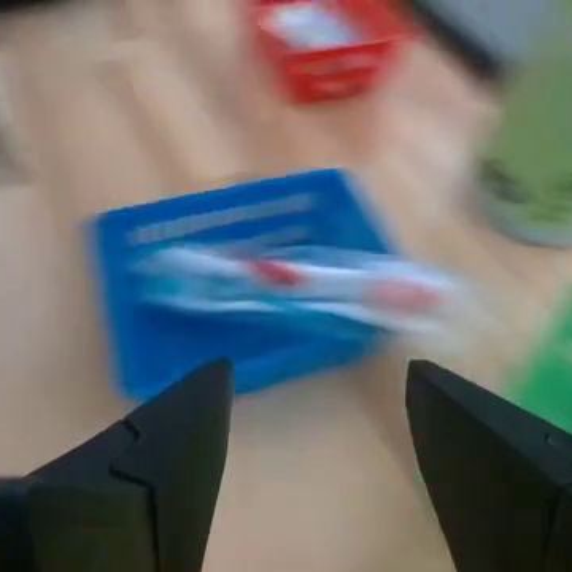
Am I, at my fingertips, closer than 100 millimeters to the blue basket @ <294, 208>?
no
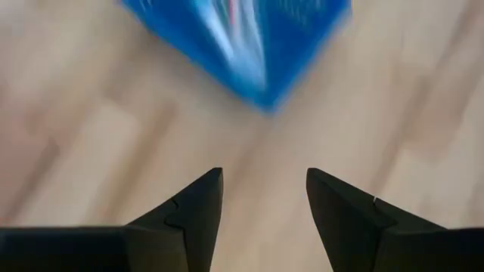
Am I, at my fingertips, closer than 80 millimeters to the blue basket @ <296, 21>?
no
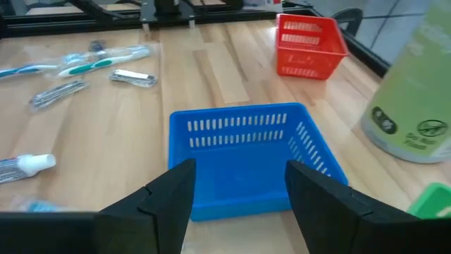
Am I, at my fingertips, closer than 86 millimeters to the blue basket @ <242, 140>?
no
